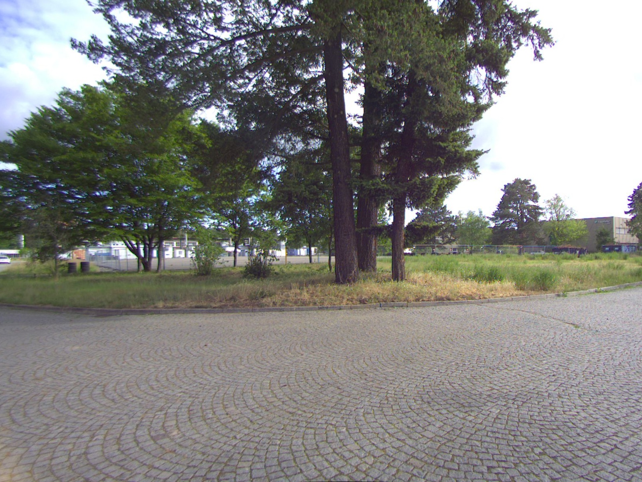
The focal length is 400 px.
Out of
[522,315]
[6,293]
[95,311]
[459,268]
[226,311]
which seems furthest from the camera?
[459,268]

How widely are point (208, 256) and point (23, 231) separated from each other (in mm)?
8696

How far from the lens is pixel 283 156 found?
16338 mm

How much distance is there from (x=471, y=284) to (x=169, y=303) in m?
9.58

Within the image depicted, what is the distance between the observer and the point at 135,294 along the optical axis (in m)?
12.3

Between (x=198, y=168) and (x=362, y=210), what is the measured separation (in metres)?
6.45

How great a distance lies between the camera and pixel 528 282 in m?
14.3

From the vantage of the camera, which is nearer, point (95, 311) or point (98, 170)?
point (95, 311)

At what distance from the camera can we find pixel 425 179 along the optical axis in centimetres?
1144

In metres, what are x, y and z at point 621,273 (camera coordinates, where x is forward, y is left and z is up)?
(18.20, -14.59, -1.50)

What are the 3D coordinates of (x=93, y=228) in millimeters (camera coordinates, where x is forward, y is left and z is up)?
(24270, 13327, 724)

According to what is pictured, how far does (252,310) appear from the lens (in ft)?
34.6

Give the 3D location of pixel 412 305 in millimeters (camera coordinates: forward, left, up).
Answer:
(10785, -2545, -1723)

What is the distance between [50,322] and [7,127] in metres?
19.6

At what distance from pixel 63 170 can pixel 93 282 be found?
9152 mm

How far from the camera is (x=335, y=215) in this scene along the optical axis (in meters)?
12.8

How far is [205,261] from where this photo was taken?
2109 centimetres

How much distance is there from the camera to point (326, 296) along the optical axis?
1150 cm

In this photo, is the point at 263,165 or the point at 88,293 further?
the point at 263,165

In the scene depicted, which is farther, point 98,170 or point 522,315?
point 98,170

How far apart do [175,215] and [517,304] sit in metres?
19.7

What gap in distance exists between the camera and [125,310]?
11.4m

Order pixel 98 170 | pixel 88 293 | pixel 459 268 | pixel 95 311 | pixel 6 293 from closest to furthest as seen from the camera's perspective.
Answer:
1. pixel 95 311
2. pixel 88 293
3. pixel 6 293
4. pixel 459 268
5. pixel 98 170
